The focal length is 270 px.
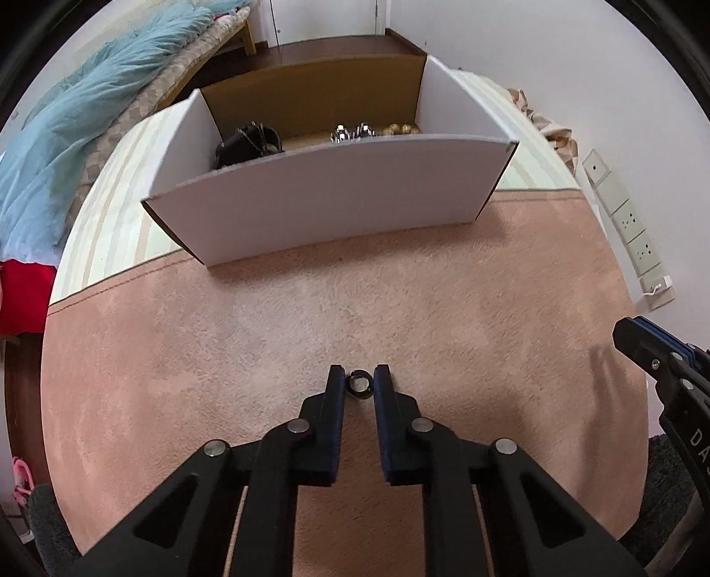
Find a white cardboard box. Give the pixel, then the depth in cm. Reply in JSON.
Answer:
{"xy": [329, 200], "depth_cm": 12.6}

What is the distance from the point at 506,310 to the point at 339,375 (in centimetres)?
10.3

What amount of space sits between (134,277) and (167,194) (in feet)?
0.36

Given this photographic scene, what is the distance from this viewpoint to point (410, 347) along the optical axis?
5.34 inches

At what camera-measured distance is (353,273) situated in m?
0.15

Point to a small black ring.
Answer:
(360, 394)

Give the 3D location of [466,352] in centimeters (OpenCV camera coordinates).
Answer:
(5.9, 3.4, 13.4)

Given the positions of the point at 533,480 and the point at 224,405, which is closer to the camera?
the point at 533,480

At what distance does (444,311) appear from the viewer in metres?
0.14

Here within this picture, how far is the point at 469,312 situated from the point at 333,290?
0.08 metres

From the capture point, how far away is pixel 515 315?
0.14m

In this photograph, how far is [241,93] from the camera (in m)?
0.15

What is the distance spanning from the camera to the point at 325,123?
0.19 m

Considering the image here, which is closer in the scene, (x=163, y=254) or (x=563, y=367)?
(x=563, y=367)

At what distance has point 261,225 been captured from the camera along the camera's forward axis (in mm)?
132

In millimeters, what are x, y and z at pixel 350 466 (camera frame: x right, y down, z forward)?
(-2, 86, 112)

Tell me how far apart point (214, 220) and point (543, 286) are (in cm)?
19.6

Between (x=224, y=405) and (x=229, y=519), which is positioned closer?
(x=229, y=519)

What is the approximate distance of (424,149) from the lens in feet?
0.34
